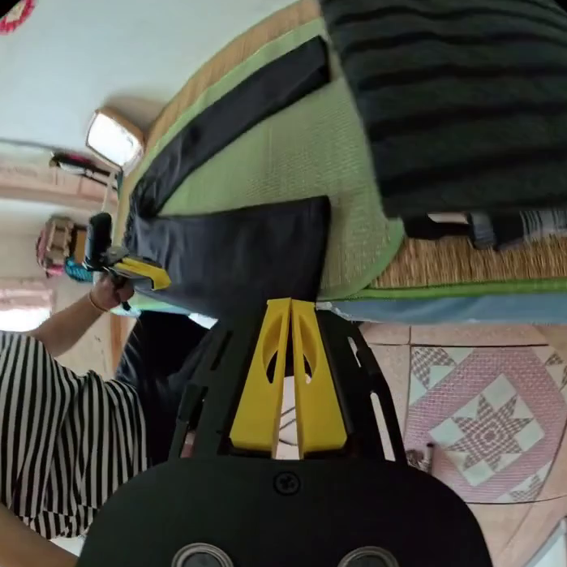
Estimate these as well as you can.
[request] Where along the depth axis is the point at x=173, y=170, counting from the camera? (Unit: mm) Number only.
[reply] 624
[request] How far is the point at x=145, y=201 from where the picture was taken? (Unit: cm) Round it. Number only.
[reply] 75
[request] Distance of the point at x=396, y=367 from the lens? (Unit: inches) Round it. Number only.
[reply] 29
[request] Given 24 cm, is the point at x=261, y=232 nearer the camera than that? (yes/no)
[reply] no
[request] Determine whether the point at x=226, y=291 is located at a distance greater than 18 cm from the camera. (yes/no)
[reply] yes
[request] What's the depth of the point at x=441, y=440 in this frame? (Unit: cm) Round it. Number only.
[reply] 58
